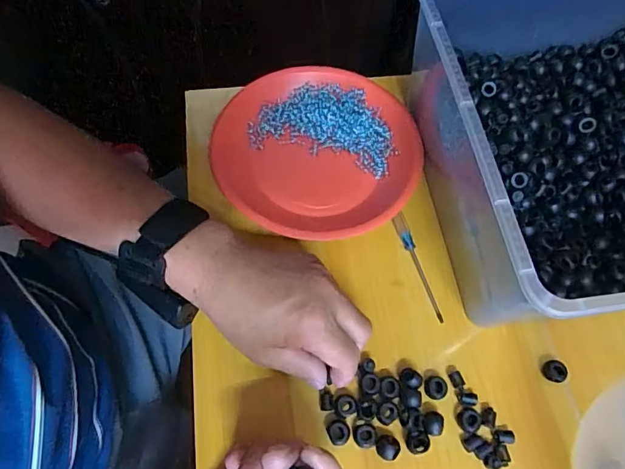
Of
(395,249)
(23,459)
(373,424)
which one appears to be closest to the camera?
(23,459)

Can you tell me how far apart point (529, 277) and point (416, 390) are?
140 millimetres

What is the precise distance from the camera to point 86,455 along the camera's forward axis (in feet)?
1.104

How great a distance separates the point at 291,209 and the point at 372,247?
0.086m

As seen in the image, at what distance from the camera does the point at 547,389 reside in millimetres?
367

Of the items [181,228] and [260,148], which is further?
[260,148]

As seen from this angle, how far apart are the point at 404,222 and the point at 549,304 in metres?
0.180

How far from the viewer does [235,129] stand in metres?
0.450

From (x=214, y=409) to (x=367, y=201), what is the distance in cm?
22.6

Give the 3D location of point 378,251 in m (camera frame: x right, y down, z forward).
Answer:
(0.059, 0.015, 0.401)

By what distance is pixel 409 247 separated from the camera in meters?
0.412

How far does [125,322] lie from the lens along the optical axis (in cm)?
44.1

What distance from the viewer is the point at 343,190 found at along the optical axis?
437 mm

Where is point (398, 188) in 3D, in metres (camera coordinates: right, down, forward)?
(0.080, -0.043, 0.422)

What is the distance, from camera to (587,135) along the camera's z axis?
0.408 m

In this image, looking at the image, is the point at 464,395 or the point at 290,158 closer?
the point at 464,395

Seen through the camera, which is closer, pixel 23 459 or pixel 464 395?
pixel 23 459

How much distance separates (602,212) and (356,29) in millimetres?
396

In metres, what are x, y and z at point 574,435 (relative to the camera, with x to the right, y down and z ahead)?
(0.204, 0.157, 0.352)

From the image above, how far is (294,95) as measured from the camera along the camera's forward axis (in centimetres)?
46.7

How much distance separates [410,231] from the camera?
41.9cm

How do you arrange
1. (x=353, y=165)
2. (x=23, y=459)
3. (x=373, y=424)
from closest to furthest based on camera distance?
(x=23, y=459), (x=373, y=424), (x=353, y=165)

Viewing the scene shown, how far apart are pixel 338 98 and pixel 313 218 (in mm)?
133
